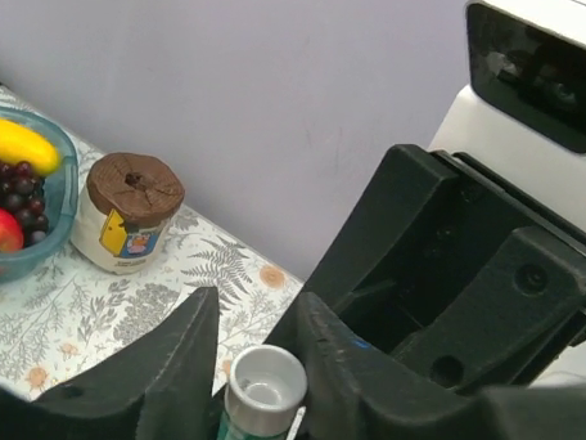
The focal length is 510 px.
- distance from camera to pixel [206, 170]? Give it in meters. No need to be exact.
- 0.77 m.
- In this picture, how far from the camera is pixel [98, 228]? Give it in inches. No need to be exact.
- 23 in.
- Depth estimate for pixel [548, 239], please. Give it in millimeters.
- 135 mm.
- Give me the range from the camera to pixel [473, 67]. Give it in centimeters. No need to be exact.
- 15 cm.
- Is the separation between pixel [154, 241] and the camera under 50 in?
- Yes.
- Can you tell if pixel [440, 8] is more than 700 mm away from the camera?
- No.
